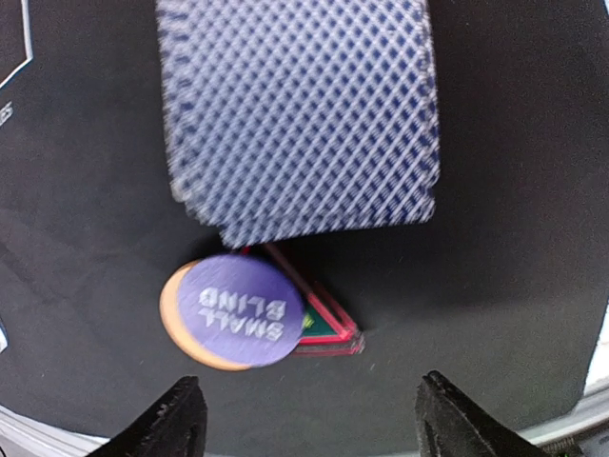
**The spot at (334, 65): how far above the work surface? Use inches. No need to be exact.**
1

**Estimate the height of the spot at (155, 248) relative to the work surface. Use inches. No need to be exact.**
0

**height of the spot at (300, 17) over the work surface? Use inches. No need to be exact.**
1

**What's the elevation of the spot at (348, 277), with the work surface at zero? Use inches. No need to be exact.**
0

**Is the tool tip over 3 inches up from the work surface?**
no

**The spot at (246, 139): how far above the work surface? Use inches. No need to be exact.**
1

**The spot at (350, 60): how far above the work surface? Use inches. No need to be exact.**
1

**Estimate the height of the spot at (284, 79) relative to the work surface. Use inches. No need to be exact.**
1

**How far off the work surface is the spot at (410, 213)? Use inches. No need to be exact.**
1

